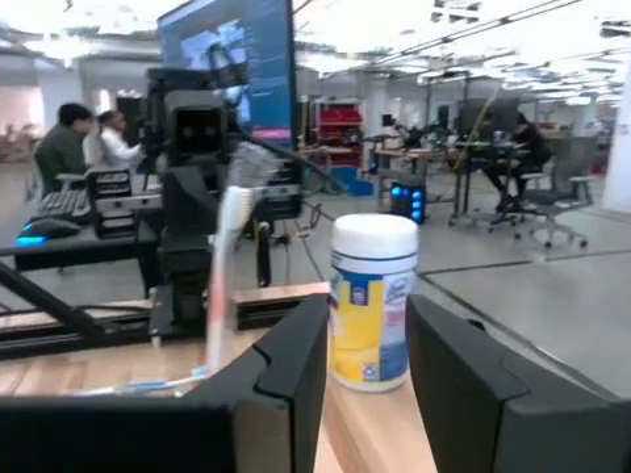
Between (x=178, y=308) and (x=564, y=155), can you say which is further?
(x=564, y=155)

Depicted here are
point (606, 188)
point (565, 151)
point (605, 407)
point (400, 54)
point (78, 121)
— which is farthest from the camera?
point (400, 54)

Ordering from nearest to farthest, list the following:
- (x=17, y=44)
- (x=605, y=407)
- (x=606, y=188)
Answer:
(x=605, y=407) → (x=17, y=44) → (x=606, y=188)

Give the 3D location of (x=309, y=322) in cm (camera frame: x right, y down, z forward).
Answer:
(-0.1, 1.7, 8.7)

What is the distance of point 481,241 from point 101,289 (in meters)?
3.457

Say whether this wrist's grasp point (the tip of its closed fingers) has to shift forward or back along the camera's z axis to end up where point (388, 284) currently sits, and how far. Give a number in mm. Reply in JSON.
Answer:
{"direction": "forward", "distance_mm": 389}

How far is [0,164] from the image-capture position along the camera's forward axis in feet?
17.043

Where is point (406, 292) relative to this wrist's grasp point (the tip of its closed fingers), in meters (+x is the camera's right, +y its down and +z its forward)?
(0.098, 0.049, 0.406)

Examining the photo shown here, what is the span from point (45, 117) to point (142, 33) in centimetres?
154.0

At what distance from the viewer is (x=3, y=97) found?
503.5cm

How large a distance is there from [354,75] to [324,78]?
43.8 cm

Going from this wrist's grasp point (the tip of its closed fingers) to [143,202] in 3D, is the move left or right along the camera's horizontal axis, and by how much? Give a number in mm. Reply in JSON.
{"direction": "left", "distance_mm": 160}

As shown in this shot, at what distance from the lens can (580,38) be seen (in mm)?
5299

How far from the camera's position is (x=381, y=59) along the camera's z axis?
19.497ft

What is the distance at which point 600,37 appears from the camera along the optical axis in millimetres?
5234

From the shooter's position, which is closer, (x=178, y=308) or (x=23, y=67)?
(x=178, y=308)

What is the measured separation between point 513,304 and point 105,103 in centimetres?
499.7

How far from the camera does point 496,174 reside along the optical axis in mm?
4860

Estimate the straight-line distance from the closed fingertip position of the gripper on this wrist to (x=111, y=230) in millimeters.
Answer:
318

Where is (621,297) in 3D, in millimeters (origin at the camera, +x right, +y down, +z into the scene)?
(2170, 434, 2953)

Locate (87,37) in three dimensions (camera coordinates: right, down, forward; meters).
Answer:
(-2.681, -2.344, 5.064)

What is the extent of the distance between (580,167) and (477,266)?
161.2 cm

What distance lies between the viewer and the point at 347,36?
5.803 meters

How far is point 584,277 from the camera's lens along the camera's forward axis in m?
3.324

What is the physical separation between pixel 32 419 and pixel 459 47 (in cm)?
656.1

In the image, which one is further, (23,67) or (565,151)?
(23,67)

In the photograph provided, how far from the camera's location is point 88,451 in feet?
0.119
